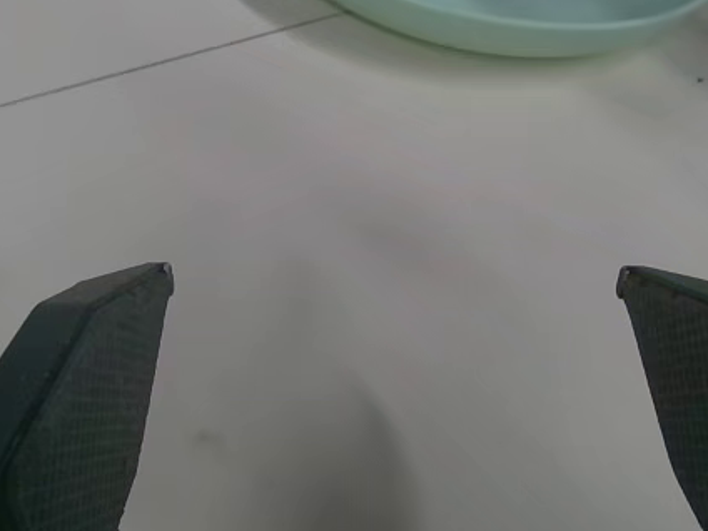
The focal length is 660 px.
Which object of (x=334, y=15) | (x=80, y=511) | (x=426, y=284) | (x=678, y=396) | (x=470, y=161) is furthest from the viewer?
(x=334, y=15)

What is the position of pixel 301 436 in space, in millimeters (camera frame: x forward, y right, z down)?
(137, -11, 35)

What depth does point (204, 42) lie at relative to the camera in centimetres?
22.2

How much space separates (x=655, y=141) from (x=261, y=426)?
0.527ft

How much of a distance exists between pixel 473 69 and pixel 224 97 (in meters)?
0.087

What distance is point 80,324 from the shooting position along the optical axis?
71 mm

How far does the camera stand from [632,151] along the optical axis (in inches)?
8.33

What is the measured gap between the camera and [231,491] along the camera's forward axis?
0.127 meters

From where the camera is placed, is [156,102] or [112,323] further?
[156,102]

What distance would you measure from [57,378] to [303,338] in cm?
8.7

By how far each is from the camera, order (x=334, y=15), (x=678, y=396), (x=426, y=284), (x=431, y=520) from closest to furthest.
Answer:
(x=678, y=396) < (x=431, y=520) < (x=426, y=284) < (x=334, y=15)

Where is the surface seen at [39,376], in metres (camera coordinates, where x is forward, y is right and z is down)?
(0.065, -0.031, 0.011)

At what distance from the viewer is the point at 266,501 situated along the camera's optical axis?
0.128 meters

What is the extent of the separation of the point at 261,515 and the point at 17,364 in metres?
0.073

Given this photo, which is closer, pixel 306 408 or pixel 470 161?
pixel 306 408

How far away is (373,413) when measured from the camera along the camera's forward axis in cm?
14.2

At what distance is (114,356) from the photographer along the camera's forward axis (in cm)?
7.8

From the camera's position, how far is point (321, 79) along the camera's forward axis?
8.51 inches

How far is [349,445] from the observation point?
0.137 metres

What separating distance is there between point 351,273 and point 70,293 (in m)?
0.089

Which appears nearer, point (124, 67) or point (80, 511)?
point (80, 511)

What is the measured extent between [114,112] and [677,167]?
0.176m

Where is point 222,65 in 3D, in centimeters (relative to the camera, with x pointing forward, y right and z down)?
(21.5, -4.3, -6.6)
